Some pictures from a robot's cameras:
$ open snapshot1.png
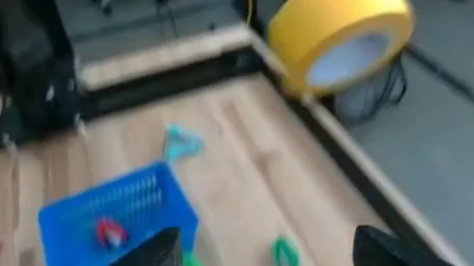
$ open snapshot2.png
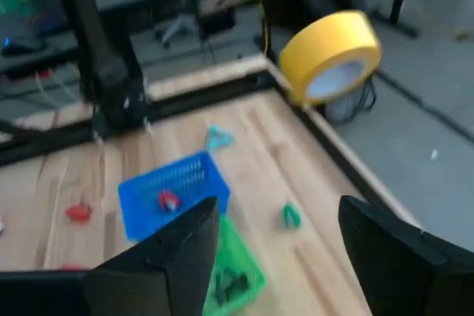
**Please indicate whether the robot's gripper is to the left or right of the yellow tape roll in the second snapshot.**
Left

